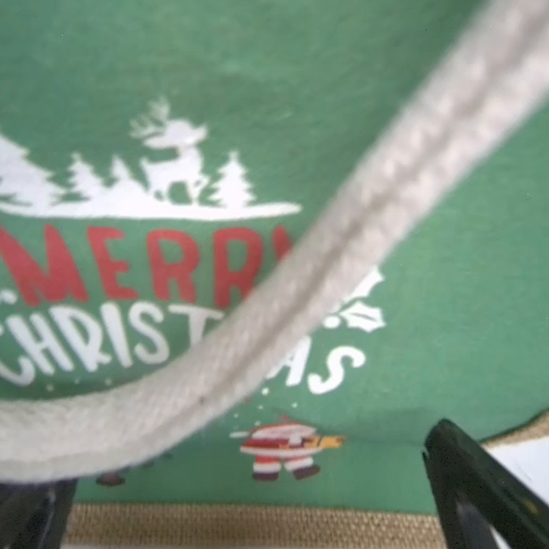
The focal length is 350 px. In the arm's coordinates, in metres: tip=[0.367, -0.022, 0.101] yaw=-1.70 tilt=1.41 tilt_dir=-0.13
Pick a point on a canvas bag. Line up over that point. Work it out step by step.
Canvas bag: pixel (132, 66)
Going straight down, the gripper lands at: (254, 542)
Gap right in the image ~ -0.016 m
Gap up in the image ~ 0.006 m
Image right, in the arm's axes = (cos(yaw), sin(yaw)) = (cos(-1.70), sin(-1.70)) = (-0.129, -0.992)
Image up, in the arm's axes = (-sin(yaw), cos(yaw)) = (0.992, -0.129)
Move = gap right * image right + gap up * image up = -0.016 * (-0.129, -0.992) + 0.006 * (0.992, -0.129) = (0.008, 0.015) m
New position = tip + move = (0.367, -0.022) + (0.008, 0.015) = (0.375, -0.007) m
Distance to move = sqrt(0.008**2 + 0.015**2) = 0.017 m
Lined up before moving (within 0.02 m)? 0.017 < 0.02, so yes
